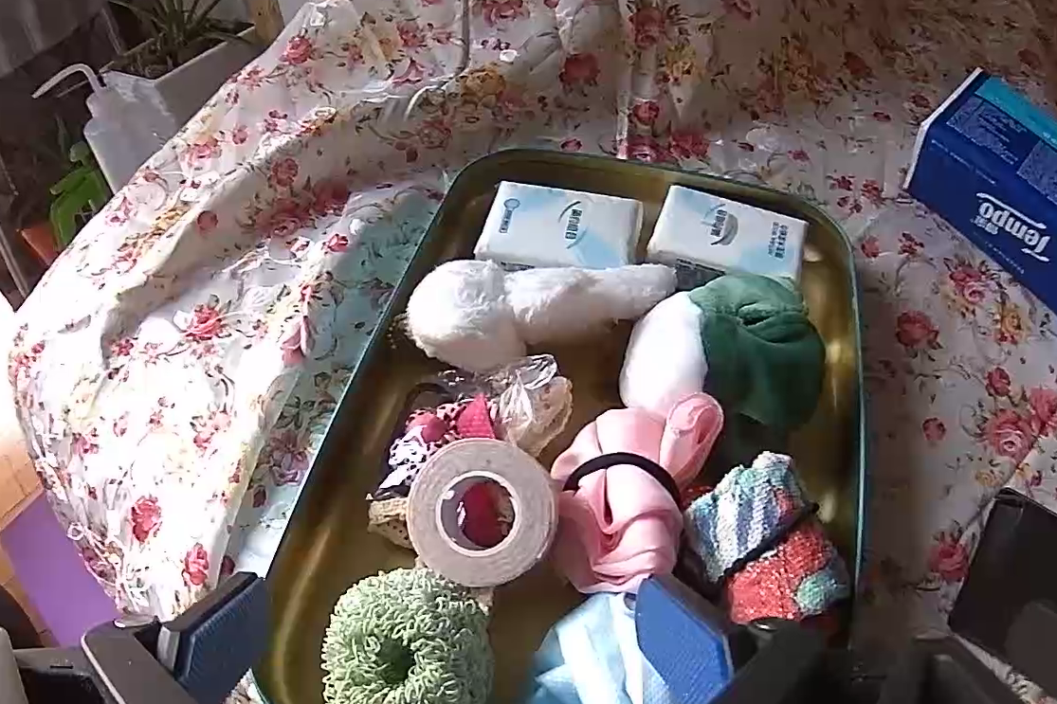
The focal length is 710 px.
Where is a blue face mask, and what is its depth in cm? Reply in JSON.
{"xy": [591, 694], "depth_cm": 20.0}
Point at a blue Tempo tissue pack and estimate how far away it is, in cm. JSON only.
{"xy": [1034, 208], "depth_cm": 26.2}
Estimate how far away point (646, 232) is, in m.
0.34
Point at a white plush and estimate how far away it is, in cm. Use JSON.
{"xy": [524, 308], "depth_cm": 27.1}
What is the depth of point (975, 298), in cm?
30.2
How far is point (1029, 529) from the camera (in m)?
0.21
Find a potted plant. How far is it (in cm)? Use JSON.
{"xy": [183, 57], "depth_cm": 56.4}
